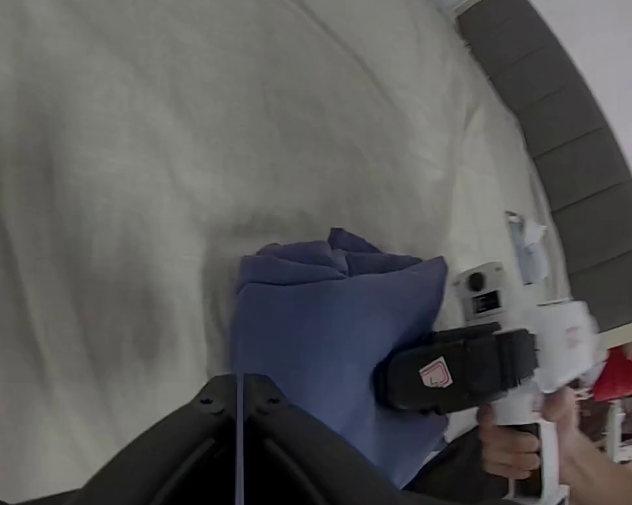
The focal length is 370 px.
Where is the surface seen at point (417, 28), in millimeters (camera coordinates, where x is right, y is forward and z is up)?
(231, 671, 453)

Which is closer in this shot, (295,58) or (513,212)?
(295,58)

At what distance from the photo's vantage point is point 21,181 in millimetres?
105

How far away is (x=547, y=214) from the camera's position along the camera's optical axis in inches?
35.15

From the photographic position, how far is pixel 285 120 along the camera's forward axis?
235 millimetres

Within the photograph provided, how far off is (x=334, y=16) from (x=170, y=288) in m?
0.359

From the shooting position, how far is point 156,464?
63 mm

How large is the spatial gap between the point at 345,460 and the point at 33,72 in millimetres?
178

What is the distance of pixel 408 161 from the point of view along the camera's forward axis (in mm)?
373

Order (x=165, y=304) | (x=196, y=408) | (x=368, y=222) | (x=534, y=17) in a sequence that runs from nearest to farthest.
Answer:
(x=196, y=408) < (x=165, y=304) < (x=368, y=222) < (x=534, y=17)

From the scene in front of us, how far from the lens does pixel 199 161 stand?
17.2 cm

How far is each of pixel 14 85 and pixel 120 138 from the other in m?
0.054

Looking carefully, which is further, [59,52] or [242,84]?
[242,84]

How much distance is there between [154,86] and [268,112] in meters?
0.081

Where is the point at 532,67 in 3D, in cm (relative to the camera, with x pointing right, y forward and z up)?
(70.0, 94.9, 53.8)

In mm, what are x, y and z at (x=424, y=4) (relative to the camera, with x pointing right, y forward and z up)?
(368, 948, 731)

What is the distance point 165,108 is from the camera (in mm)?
164

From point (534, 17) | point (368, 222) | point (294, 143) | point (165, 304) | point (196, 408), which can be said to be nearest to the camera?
point (196, 408)

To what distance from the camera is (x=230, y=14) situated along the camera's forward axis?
0.731 feet

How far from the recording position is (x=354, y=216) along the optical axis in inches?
10.42

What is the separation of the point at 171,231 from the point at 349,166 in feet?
0.543

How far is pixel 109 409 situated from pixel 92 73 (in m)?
0.147

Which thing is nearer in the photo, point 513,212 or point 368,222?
point 368,222
